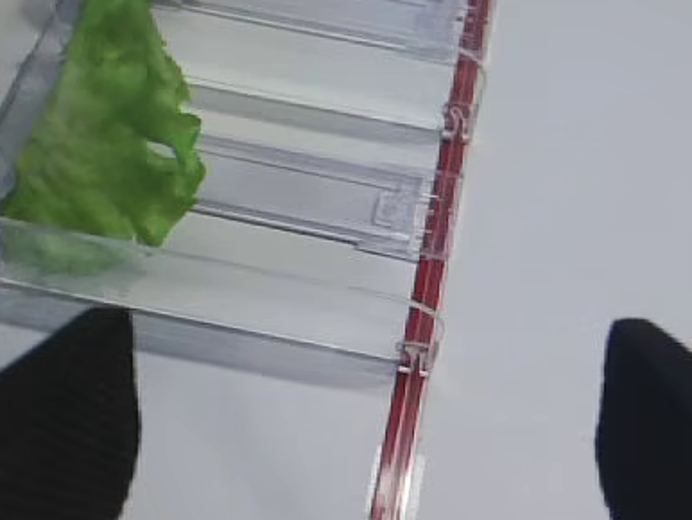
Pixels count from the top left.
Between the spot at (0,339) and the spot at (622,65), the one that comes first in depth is the spot at (0,339).
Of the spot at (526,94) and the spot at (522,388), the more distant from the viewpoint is the spot at (526,94).
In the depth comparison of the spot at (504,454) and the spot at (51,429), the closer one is the spot at (51,429).
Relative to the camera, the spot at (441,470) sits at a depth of 12.2 inches.
